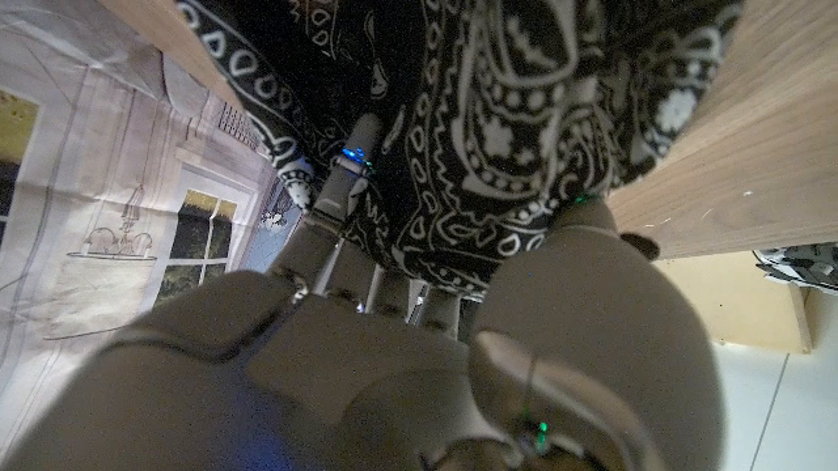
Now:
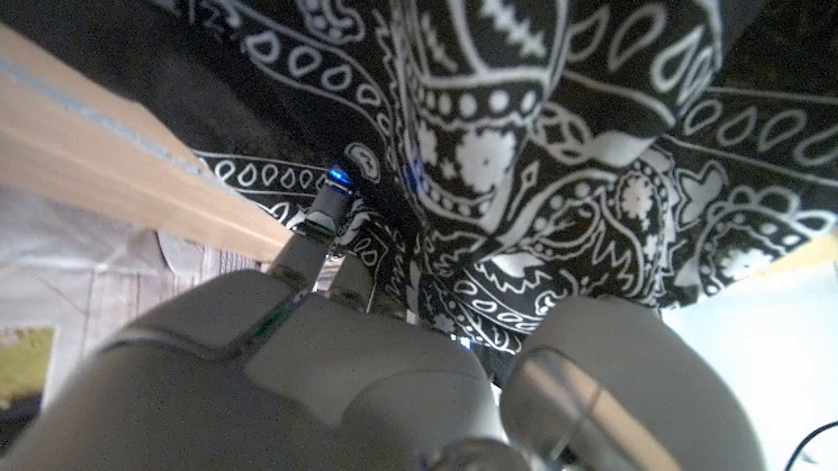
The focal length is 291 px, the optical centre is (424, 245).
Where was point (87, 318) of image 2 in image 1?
[73, 112]
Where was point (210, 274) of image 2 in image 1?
[209, 121]
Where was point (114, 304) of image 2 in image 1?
[104, 109]
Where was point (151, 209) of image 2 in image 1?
[160, 25]
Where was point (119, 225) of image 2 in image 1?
[123, 28]
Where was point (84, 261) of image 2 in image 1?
[79, 50]
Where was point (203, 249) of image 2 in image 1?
[207, 94]
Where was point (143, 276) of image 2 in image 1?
[139, 93]
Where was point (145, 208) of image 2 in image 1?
[151, 18]
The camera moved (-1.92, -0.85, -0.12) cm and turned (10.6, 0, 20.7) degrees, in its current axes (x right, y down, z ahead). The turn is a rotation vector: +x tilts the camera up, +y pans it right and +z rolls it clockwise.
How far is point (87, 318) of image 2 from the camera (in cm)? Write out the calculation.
In image 1: (73, 112)
Lens distortion: small, but non-square pixels can throw off triangulation
Depth ≈ 37.5 cm
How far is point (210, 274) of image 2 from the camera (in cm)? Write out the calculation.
In image 1: (209, 121)
Lens distortion: small, but non-square pixels can throw off triangulation
Depth ≈ 56.2 cm
